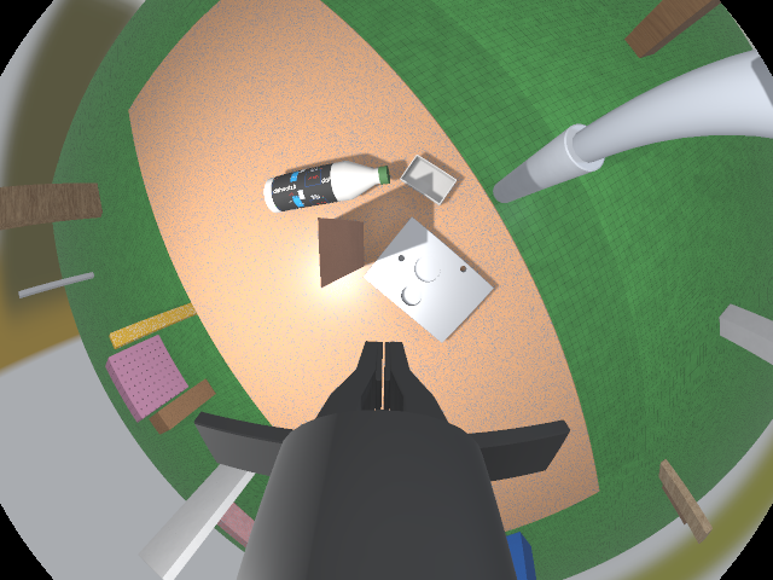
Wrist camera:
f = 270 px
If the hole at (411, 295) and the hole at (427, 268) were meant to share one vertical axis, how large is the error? 5.3 cm
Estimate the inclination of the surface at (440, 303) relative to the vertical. 90 deg
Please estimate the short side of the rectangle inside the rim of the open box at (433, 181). 4.7 cm
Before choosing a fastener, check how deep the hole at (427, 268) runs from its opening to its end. 0.5 cm
